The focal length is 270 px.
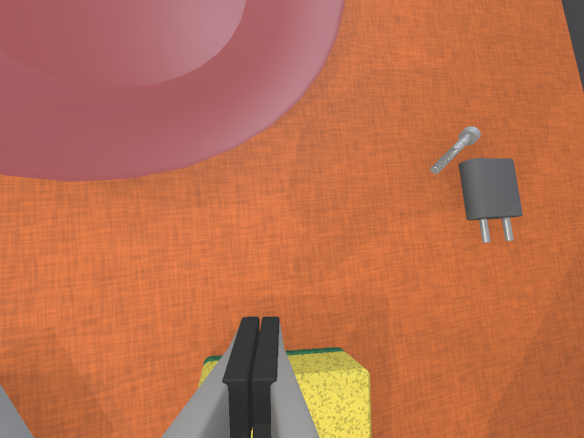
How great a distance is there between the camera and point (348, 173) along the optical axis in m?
0.164

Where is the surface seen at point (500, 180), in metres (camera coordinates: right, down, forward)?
(0.134, -0.025, 0.172)

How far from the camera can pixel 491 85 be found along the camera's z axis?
201mm

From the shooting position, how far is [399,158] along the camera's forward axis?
174 millimetres

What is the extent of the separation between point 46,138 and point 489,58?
28.4 centimetres

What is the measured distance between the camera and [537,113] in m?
0.208

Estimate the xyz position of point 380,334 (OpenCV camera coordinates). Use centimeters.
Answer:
(5.1, 6.7, 15.6)

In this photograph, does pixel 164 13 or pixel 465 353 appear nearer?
pixel 164 13

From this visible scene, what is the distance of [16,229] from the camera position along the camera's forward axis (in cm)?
12.2

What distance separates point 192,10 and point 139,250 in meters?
0.135

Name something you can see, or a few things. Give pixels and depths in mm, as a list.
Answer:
- bolt (464, 140): 178 mm
- charger (490, 192): 169 mm

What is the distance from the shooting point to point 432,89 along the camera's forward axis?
187 millimetres

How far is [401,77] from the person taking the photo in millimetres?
183

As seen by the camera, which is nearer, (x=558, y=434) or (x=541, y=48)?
(x=558, y=434)

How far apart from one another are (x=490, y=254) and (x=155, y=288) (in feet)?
0.680

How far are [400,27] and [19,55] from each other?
8.69 inches

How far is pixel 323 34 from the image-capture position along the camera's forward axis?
0.146 m
